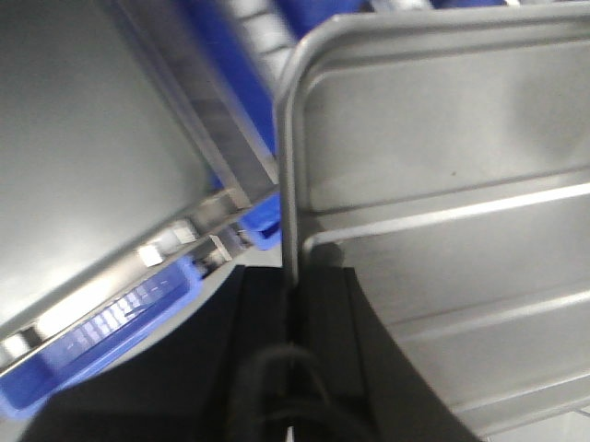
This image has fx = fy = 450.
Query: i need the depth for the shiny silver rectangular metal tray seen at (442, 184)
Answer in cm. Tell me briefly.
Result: 13.8 centimeters.
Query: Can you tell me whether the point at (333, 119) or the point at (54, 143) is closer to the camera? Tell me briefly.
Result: The point at (333, 119) is closer to the camera.
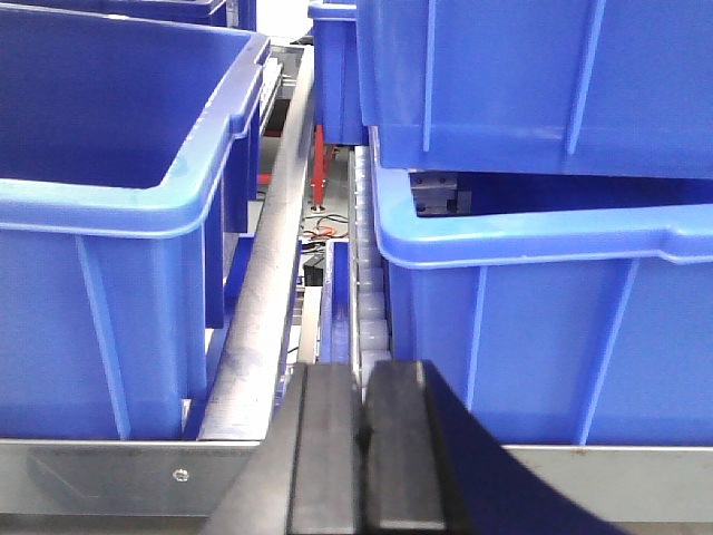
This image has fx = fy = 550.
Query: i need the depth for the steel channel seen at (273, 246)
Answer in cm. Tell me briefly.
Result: 44.6 centimeters.
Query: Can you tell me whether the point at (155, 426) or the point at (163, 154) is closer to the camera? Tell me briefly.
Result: The point at (155, 426) is closer to the camera.
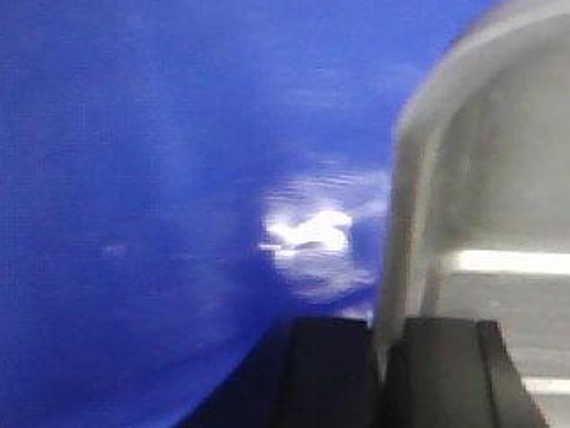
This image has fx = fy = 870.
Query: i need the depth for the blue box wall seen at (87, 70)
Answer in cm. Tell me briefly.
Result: 34.1 centimeters.
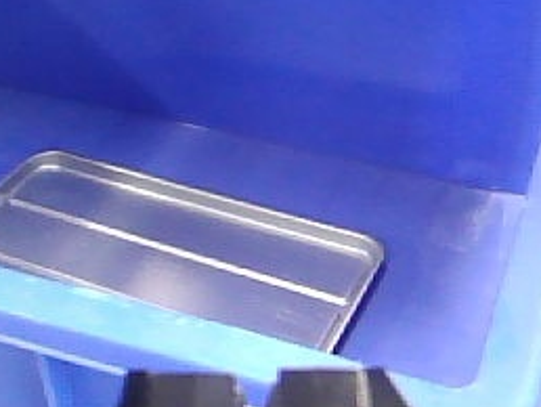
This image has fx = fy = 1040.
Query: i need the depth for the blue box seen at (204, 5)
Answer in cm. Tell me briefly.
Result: 61.8 centimeters.
